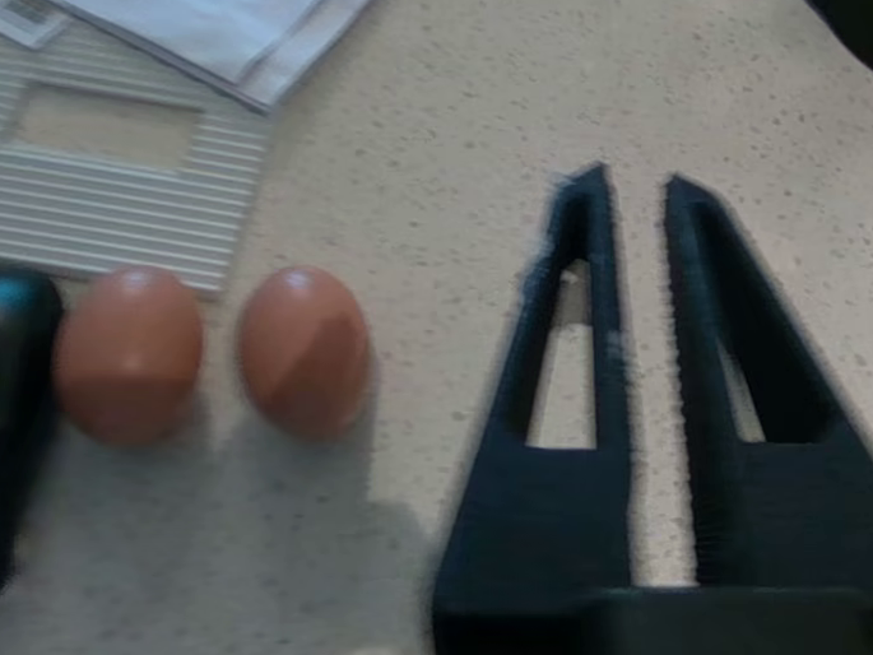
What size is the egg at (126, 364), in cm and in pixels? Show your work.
Physical size ≈ 5.8 cm
Opposite edges: (118, 445), (137, 266)
Size in pixels = √((137 − 118)² + (445 − 266)²) = 180 px
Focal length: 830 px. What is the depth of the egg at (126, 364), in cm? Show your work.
Distance = focal length × physical size / size in pixels = 830 × 5.8 / 180 = 26.7 cm
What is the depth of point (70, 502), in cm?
27.6
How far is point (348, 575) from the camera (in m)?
0.277
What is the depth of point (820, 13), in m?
0.410
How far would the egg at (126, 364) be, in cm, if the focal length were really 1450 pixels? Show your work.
Distance = focal length × physical size / size in pixels = 1450 × 5.8 / 180 = 46.7 cm
